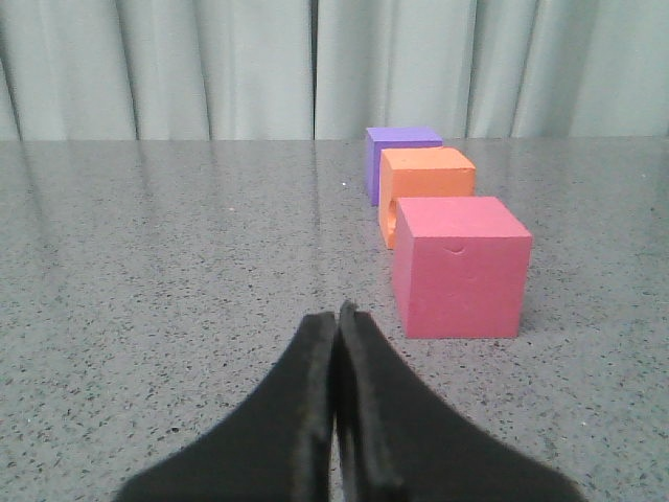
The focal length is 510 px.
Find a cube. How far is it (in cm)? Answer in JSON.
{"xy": [463, 248], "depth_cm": 25.4}
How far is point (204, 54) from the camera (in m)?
0.671
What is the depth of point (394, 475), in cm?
6.0
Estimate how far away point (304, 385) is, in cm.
8.5
